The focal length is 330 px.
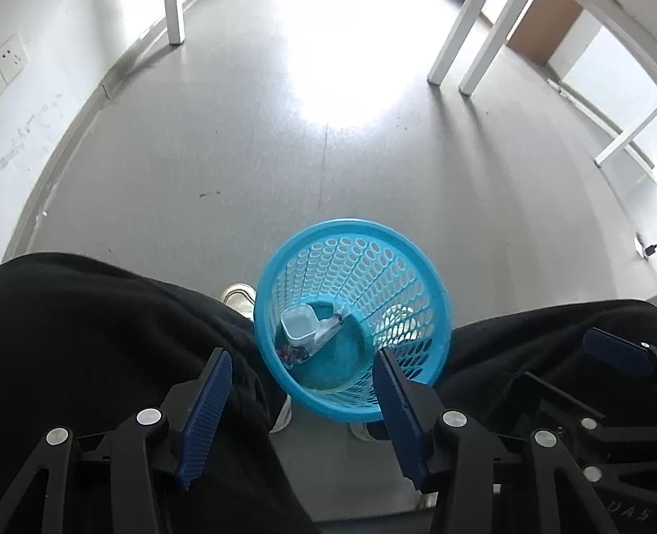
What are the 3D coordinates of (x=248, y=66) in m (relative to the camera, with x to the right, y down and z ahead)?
(-0.256, -0.679, 0.925)

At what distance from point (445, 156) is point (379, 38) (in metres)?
0.737

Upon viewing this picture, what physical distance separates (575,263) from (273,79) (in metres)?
1.199

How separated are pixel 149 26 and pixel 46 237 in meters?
0.902

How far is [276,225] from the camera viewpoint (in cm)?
70.9

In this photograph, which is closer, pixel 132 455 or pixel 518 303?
pixel 132 455

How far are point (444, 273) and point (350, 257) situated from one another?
1.136 feet

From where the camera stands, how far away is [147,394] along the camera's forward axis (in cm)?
11.7

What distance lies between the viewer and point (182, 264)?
2.058 feet

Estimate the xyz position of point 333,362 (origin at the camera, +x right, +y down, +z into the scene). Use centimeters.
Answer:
(1.0, 18.6, 61.6)

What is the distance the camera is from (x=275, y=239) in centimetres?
69.6

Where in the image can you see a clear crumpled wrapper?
(329, 332)

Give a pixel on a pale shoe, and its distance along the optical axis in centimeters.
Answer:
[239, 295], 57.4 centimeters

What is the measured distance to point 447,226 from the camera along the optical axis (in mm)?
817

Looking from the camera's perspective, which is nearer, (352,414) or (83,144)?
(352,414)

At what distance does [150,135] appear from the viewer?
0.739 metres

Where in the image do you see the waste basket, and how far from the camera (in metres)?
[408,266], 0.475 metres

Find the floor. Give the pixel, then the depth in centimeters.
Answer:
[297,149], 81.1 centimeters

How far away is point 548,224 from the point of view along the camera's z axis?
37.16 inches

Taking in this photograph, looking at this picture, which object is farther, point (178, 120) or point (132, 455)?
point (178, 120)

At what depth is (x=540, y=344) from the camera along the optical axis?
0.869 feet
